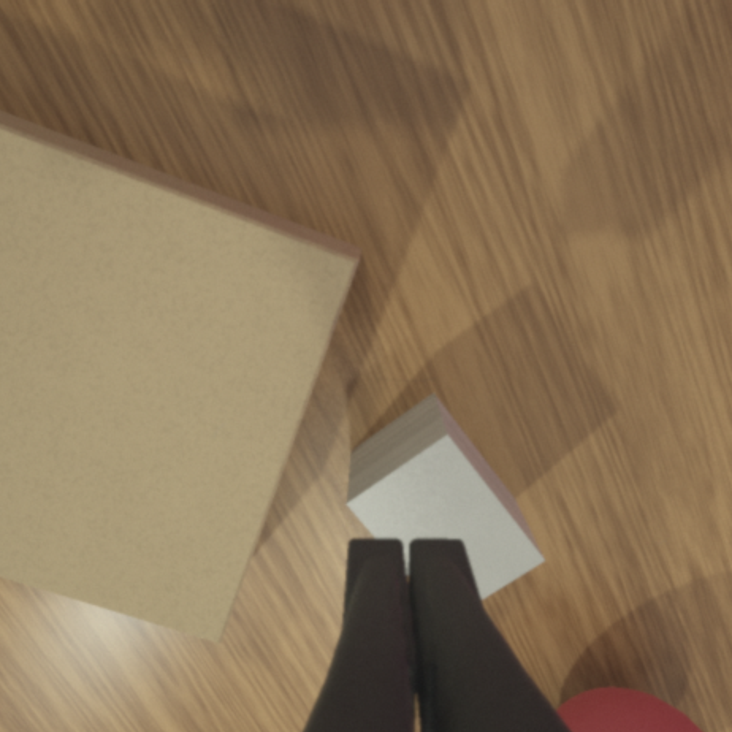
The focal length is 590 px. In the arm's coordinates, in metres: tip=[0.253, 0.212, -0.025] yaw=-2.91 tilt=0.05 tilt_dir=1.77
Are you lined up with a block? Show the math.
Block: pixel (439, 495)
Spot straight below the gripper: (397, 493)
Gap right in the image ≈ 0.010 m
Gap up in the image ≈ 0.000 m
Image right, in the arm's axes = (cos(yaw), sin(yaw)) = (cos(-2.91), sin(-2.91)) = (-0.973, -0.230)
Image up, in the arm's axes = (-sin(yaw), cos(yaw)) = (0.230, -0.973)
Move = gap right × image right + gap up × image up = 0.010 × (-0.973, -0.230) + 0.000 × (0.230, -0.973) = (-0.010, -0.002) m
Goal = tip + move = (0.253, 0.212) + (-0.010, -0.002) = (0.243, 0.210) m
Length of the move = √((-0.010)² + (-0.002)²) = 0.010 m
Lined up (within 0.02 m)? 0.010 < 0.02, so yes
